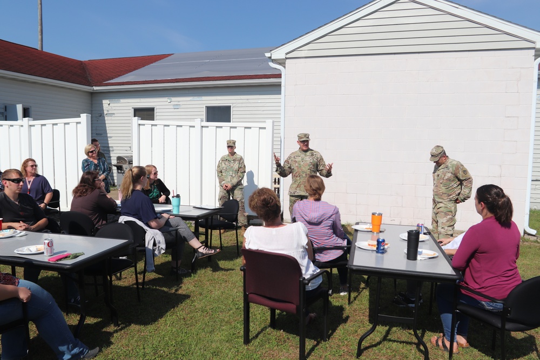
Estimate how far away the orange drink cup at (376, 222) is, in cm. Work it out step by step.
Edge pixels: (377, 212), (375, 232)
Actual span ≈ 20.7 cm
Span in the image = √((377 - 375)² + (232 - 212)²) = 20 px
Focal length ≈ 380 px
Distance from the camera = focal length · actual span / span in the image = 380 · 20.7 / 20 = 393.3 cm
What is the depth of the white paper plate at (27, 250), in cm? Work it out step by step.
Edge pixels: (14, 251), (43, 249)
Actual span ≈ 23.9 cm
Span in the image = √((43 - 14)² + (251 - 249)²) = 29 px
Distance from the camera = focal length · actual span / span in the image = 380 · 23.9 / 29 = 313.2 cm
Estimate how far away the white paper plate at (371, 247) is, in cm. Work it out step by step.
Edge pixels: (354, 244), (389, 246)
Actual span ≈ 30.6 cm
Span in the image = √((389 - 354)² + (246 - 244)²) = 35 px
Distance from the camera = focal length · actual span / span in the image = 380 · 30.6 / 35 = 332.2 cm
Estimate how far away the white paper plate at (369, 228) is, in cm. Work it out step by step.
Edge pixels: (351, 227), (384, 228)
Actual span ≈ 35.8 cm
Span in the image = √((384 - 351)² + (228 - 227)²) = 33 px
Distance from the camera = focal length · actual span / span in the image = 380 · 35.8 / 33 = 412.2 cm
